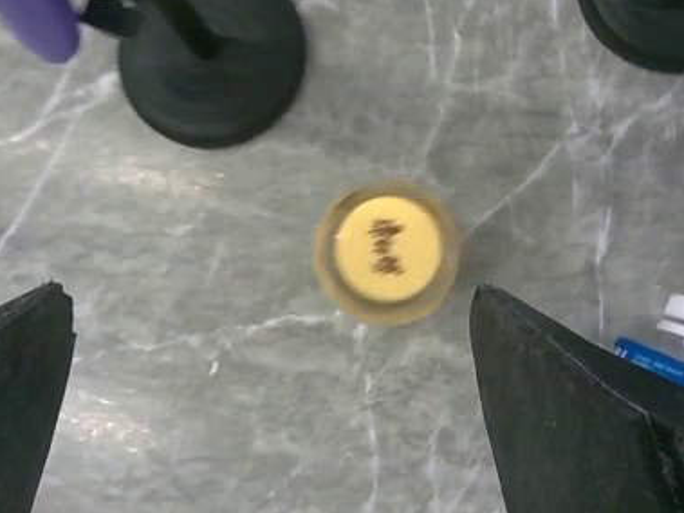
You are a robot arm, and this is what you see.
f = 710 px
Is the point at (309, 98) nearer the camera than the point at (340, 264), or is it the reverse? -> The point at (340, 264)
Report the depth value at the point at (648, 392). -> About 9.1 centimeters
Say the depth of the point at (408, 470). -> About 41.5 centimeters
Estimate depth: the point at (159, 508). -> About 42.3 centimeters
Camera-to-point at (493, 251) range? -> About 41.3 centimeters
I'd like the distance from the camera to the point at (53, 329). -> About 13.2 centimeters
